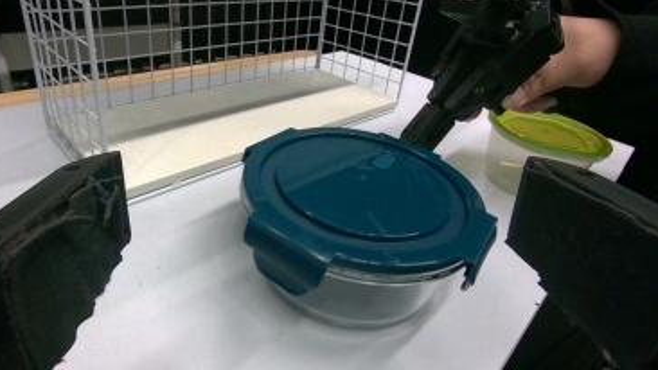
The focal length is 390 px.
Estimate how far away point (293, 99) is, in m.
0.503
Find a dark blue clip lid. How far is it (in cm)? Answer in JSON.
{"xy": [364, 209], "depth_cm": 21.6}
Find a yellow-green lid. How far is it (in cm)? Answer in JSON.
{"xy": [542, 140], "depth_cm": 35.9}
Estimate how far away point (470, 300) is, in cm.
25.6
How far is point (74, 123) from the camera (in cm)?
38.9
